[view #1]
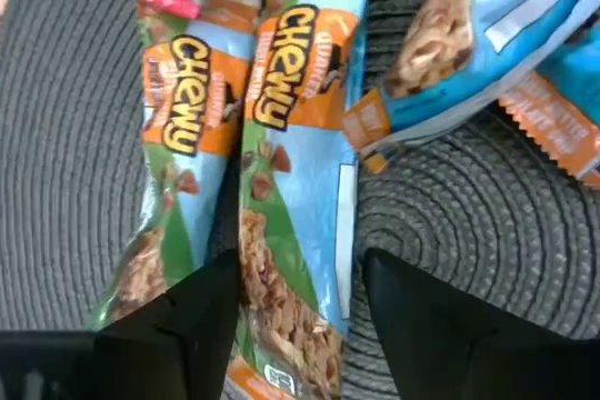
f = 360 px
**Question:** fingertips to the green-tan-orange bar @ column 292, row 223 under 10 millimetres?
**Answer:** no

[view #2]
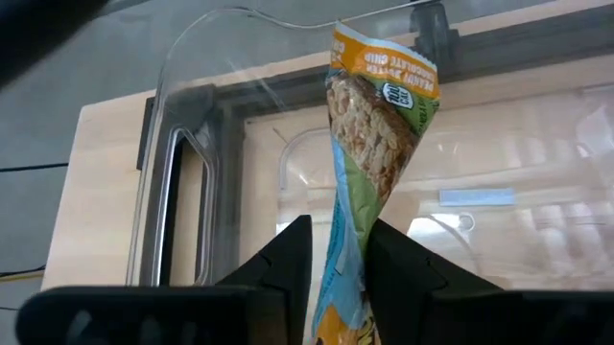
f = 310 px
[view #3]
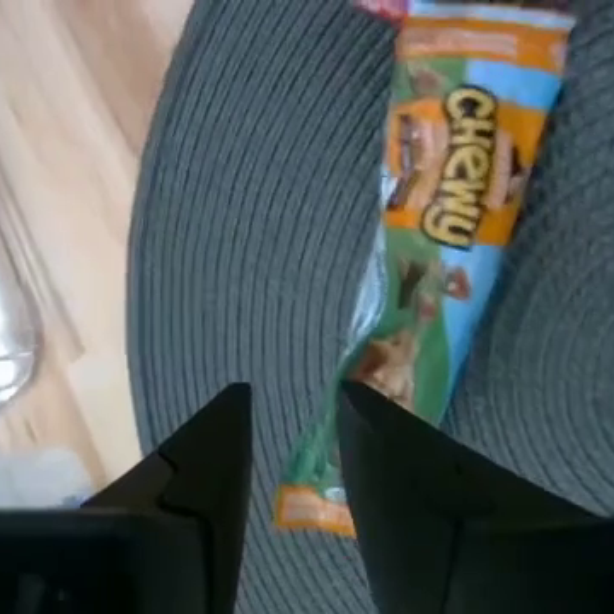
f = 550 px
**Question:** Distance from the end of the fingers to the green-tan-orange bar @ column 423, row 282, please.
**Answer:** 44 millimetres

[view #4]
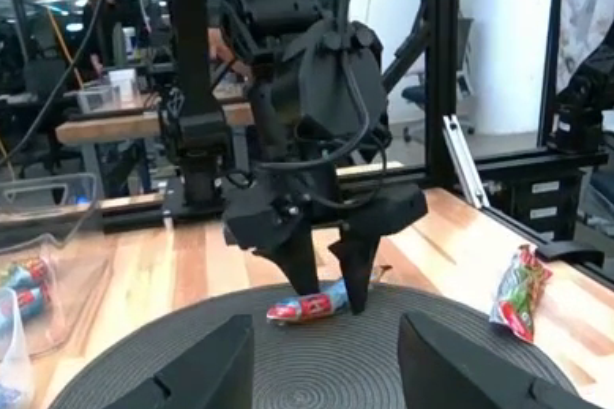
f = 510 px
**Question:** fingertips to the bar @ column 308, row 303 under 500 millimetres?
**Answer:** yes

